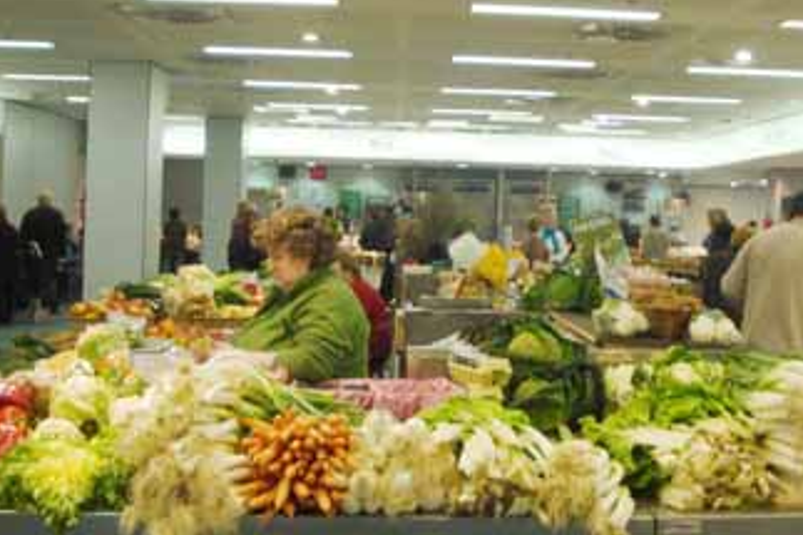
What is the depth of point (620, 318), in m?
5.336
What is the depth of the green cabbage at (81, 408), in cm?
306.6
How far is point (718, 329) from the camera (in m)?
5.268
